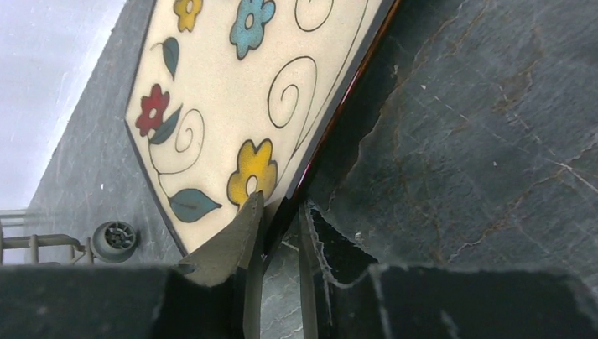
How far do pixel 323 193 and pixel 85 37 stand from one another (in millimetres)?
399

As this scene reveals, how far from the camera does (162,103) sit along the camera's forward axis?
0.256m

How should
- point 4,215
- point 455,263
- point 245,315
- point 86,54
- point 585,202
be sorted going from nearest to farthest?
point 245,315
point 585,202
point 455,263
point 86,54
point 4,215

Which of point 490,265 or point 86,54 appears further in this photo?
point 86,54

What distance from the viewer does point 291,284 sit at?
7.02 inches

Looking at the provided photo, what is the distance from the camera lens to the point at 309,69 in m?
0.156

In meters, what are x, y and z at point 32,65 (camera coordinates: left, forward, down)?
(0.328, 0.428, -0.129)

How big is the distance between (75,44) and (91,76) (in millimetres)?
40

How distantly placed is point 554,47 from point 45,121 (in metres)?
0.614

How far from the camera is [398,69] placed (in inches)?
5.60

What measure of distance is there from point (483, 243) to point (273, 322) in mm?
113

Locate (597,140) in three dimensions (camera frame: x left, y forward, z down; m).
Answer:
(-0.081, 0.100, -0.008)

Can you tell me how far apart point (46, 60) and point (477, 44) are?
19.28 inches

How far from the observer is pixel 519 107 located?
11.3 cm

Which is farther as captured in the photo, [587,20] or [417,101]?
[417,101]

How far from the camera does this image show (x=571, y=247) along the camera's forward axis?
103 millimetres

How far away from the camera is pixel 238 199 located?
183 millimetres

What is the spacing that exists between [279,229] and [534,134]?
93 mm

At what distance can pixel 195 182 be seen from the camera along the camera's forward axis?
0.702 ft

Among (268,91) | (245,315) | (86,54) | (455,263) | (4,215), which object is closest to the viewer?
(245,315)

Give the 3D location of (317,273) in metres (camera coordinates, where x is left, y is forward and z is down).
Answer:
(-0.004, 0.072, 0.020)

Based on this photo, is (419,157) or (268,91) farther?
(268,91)

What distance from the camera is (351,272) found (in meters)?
0.073
